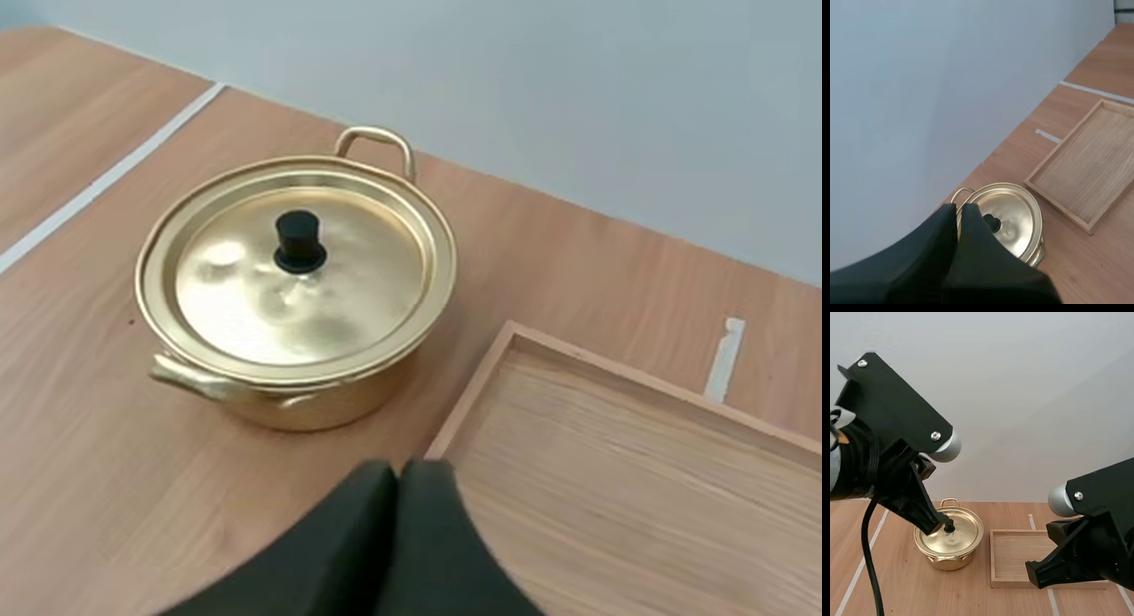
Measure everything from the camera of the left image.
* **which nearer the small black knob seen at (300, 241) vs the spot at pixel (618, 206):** small black knob seen at (300, 241)
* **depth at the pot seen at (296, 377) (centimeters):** 38.6
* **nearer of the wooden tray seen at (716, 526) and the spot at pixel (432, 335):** wooden tray seen at (716, 526)
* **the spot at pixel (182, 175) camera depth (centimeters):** 59.5
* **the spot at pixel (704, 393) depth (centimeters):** 46.5
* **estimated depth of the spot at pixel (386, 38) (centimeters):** 55.8
